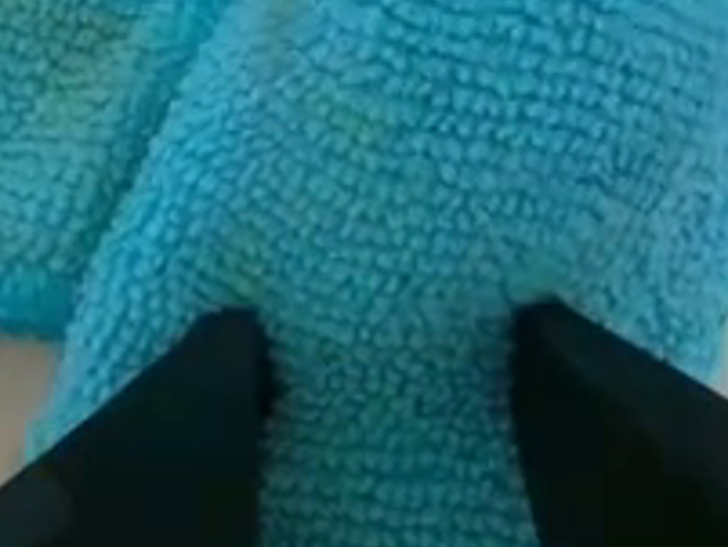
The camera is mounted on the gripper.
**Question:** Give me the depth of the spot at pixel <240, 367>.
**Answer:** about 0.093 m

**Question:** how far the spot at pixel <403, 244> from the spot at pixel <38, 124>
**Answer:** about 0.042 m

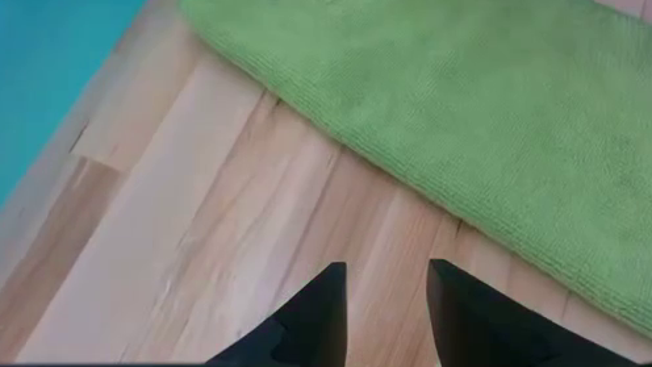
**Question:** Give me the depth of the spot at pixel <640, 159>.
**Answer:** about 0.206 m

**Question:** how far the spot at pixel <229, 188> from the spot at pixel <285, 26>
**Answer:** about 0.105 m

